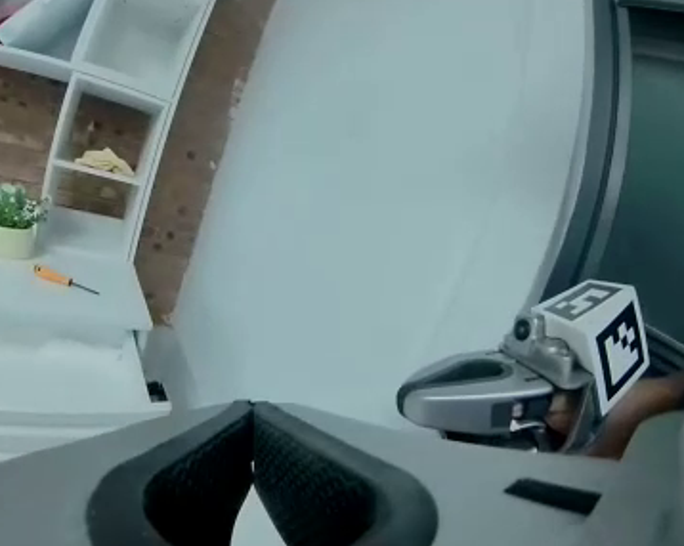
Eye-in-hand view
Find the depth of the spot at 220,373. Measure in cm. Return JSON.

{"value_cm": 85.9}

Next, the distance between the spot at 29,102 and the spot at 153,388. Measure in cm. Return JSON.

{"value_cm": 133.3}

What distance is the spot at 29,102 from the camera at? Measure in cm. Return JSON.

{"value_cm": 49.6}

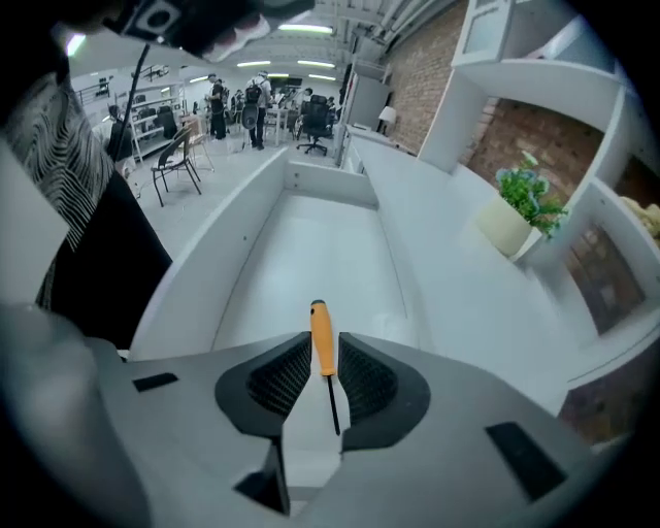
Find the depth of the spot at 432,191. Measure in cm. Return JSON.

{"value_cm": 31.2}

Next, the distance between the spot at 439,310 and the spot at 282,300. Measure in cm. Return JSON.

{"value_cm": 19.9}

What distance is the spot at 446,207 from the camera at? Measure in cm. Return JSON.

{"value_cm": 26.3}

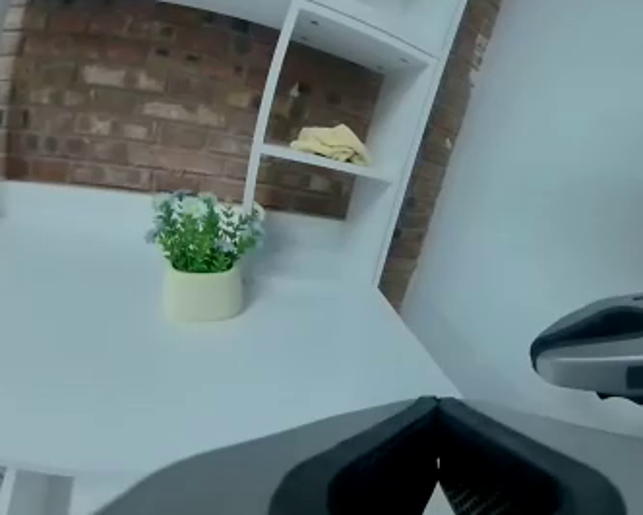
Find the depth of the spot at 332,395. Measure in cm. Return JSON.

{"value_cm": 37.6}

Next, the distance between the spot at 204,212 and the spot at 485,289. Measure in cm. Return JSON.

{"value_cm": 69.3}

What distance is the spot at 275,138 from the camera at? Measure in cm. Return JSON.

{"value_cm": 78.5}

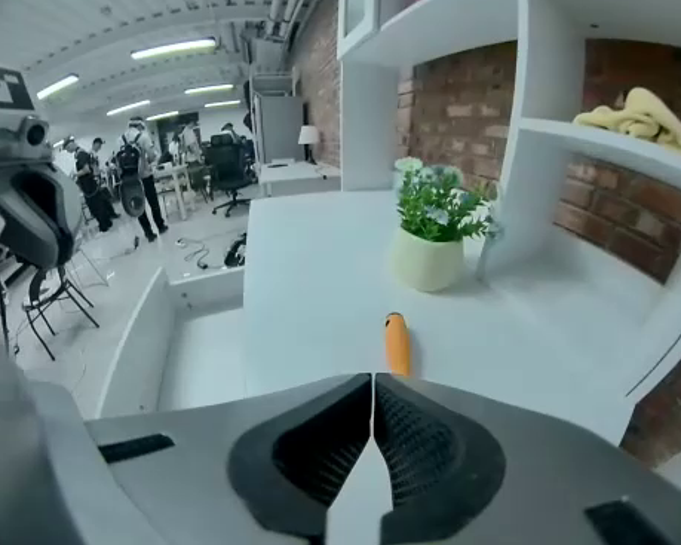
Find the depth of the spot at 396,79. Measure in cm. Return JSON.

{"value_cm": 70.5}

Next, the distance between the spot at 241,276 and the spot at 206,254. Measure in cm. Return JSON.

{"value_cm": 199.1}

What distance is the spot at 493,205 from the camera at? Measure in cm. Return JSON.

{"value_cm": 24.8}

